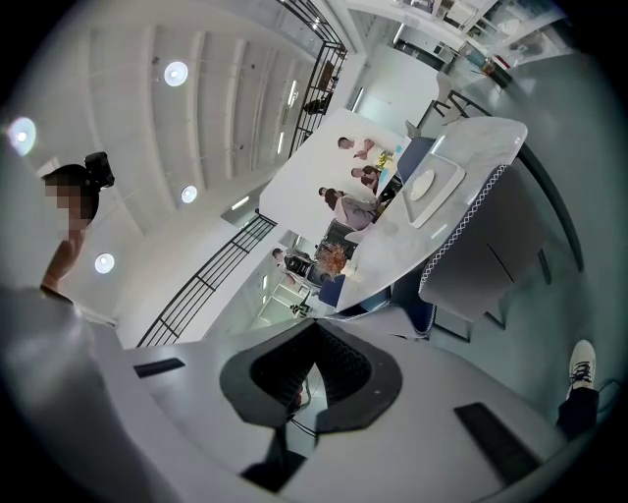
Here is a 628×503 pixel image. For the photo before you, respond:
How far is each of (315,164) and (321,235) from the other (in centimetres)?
206.6

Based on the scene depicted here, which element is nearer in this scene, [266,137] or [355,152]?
[355,152]

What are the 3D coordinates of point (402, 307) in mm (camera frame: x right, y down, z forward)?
(328, 225, 496)

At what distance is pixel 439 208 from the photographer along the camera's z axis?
0.40m

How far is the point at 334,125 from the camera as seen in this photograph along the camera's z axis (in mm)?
2616

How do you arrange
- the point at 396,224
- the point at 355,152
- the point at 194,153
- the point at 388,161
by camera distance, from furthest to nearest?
the point at 194,153 → the point at 355,152 → the point at 388,161 → the point at 396,224

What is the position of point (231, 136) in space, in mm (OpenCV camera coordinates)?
(-3211, -4247, 4371)

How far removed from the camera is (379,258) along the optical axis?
0.70m

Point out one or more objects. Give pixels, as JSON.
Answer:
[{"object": "shoe", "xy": [582, 367]}]

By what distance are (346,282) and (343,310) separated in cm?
25.3

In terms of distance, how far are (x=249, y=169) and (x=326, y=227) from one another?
511.6 cm

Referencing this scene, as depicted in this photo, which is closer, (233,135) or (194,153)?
(194,153)

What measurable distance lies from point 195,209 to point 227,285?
328.6 centimetres

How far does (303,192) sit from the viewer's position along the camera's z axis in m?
3.96

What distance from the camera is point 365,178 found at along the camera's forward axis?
294.7 cm

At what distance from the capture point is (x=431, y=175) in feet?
1.56

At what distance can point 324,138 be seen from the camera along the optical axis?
287.2 centimetres

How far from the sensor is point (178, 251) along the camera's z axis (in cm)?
363.2
